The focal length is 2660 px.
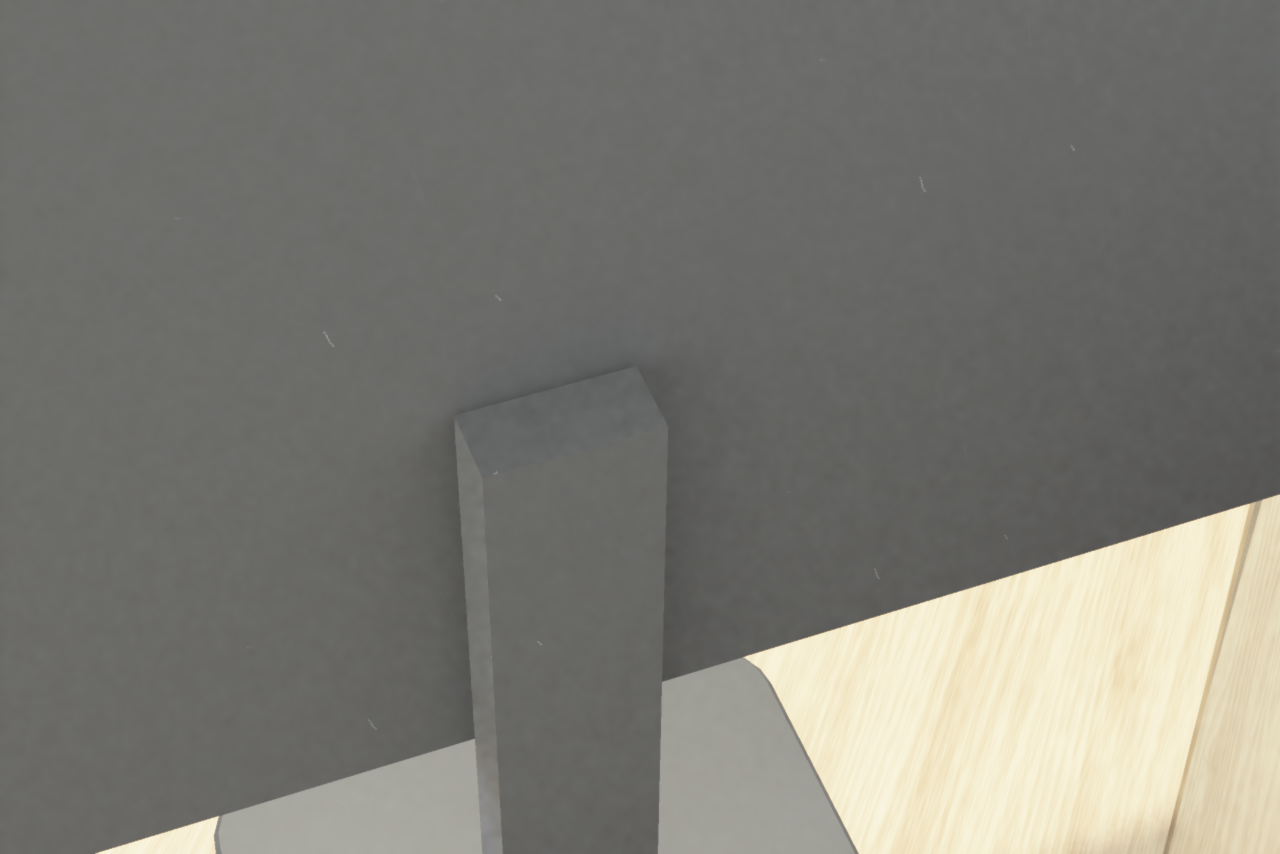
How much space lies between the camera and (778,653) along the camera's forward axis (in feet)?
3.428

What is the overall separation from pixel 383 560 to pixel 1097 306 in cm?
23.4

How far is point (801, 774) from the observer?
0.994 metres

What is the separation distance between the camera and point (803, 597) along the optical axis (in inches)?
34.58

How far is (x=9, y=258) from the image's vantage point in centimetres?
65.1

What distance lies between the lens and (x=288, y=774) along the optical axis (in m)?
0.844

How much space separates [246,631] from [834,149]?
22.5 cm

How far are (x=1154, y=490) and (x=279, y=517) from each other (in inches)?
12.52

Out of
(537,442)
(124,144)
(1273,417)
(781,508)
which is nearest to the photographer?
(124,144)

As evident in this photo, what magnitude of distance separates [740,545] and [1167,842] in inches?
9.71

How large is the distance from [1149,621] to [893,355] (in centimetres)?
29.9

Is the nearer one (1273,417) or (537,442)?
(537,442)

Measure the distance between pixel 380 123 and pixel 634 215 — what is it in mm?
87

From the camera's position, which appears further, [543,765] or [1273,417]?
[1273,417]

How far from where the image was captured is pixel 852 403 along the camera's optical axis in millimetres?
814

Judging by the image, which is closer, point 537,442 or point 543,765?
point 537,442

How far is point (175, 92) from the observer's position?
0.634m

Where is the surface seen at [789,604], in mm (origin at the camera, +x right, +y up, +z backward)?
(49, -59, -878)

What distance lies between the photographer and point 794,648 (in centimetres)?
104.7

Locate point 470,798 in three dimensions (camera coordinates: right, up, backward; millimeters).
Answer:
(-63, -138, -986)

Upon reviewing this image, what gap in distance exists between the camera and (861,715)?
40.35 inches

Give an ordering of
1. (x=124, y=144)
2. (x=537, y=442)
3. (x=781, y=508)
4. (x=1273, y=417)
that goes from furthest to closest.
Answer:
(x=1273, y=417)
(x=781, y=508)
(x=537, y=442)
(x=124, y=144)

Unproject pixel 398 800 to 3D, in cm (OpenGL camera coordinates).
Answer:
(-8.9, -13.8, -98.5)
